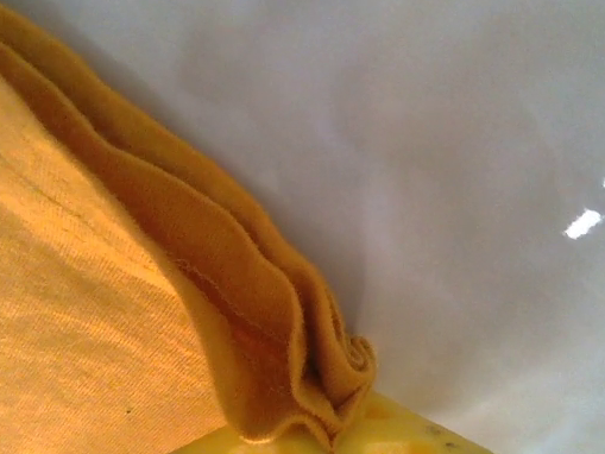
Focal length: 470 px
- Can you tell how far the spot at 502,92 is from the camera? Report lengths in cm. Round it. Just the number.
= 6
- What distance is there between the spot at 415,170 and the spot at 352,404? Report lengths in cm. Round it. Just the number.
= 4
- What's the 3D distance the spot at 2,185 to the spot at 83,39? Report lengths in cm. Round it. Just the number.
= 3
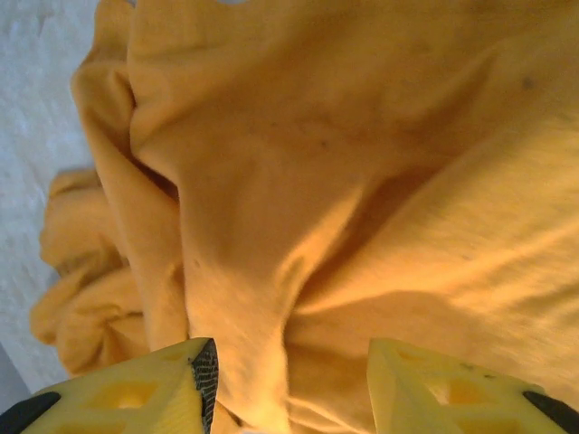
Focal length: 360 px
- Can you tell how far the spot at 261,367 is from the camera? Report lengths in cm. Round it. Just the number.
= 15
- What distance is there between the spot at 261,367 and the spot at 28,110? Report lengths in cm. Round it. Just the number.
= 28
- What's the 3D distance the spot at 513,288 to the spot at 38,412? Report lengths in cm. Round it. Just the number.
= 14
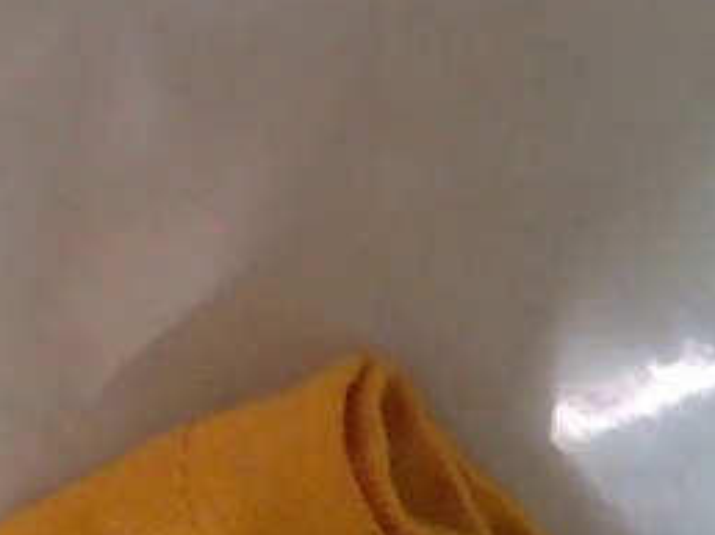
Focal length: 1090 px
- Can you tell how far the spot at 502,123 is from the camera? Report lengths in cm. Round it. Just the number.
= 7
- What distance is there between the spot at 705,273 and the spot at 12,436? Report lengths in cm. Round it. Just the number.
= 5
- What's the 3D distance the spot at 408,148 to the spot at 242,103? Report lengths in cm. Round it. Just the number.
= 1
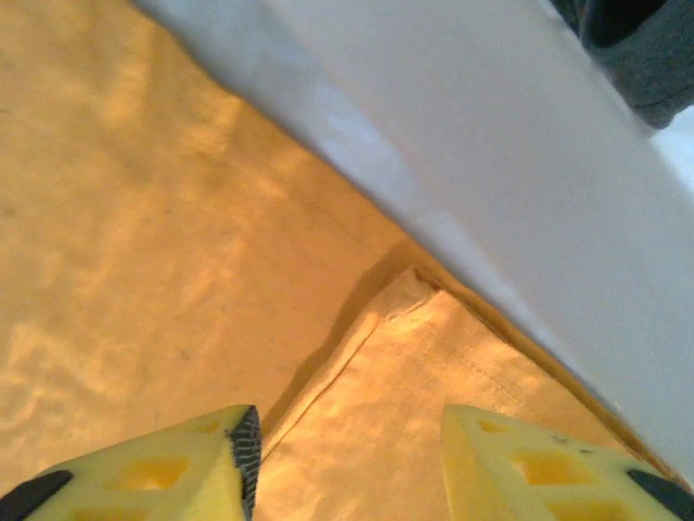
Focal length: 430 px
- Can you tell how far the spot at 511,269 is from the camera? Report lengths in cm. Round it. Just the number.
= 14
- What distance is there between the spot at 67,466 and the spot at 285,156? Report lengths in cm. Round it. Just the number.
= 11
- What's the 3D distance the spot at 34,111 to the spot at 17,391? Report lengths in cm. Round it. Just the number.
= 15
